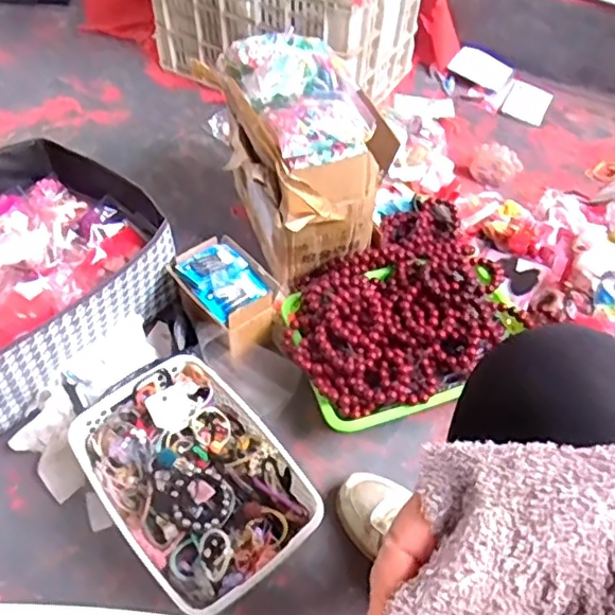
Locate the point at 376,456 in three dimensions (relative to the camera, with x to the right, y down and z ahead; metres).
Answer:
(0.094, 0.202, 0.869)

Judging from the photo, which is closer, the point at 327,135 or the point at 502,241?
the point at 327,135

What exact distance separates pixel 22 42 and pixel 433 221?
112.3cm

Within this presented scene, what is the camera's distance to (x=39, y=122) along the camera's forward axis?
134.0 centimetres

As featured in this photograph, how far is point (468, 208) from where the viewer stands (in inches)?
45.60

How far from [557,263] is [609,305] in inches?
3.97

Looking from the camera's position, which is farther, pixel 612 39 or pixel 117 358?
pixel 612 39

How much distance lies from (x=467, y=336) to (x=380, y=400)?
15.7cm

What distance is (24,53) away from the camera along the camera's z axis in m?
1.513

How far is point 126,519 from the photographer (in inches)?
29.46

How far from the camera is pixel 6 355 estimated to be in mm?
760

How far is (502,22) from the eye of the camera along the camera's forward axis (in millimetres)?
1462

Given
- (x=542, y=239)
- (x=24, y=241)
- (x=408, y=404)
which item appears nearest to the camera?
(x=408, y=404)

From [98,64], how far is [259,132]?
0.812 metres

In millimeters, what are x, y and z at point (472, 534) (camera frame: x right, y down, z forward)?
(58, 80, 224)

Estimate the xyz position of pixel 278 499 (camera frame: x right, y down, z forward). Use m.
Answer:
(-0.035, 0.228, 0.758)

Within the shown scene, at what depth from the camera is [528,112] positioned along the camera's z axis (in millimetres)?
1466

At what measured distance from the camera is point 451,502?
0.244 meters

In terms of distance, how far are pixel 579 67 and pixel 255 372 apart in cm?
107.6

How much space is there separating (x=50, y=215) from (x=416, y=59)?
964 millimetres

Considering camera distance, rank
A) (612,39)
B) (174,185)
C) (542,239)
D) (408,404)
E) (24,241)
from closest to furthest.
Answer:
(408,404) < (24,241) < (542,239) < (174,185) < (612,39)

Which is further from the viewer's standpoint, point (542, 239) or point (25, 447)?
point (542, 239)

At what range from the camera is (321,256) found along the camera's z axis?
3.322 ft
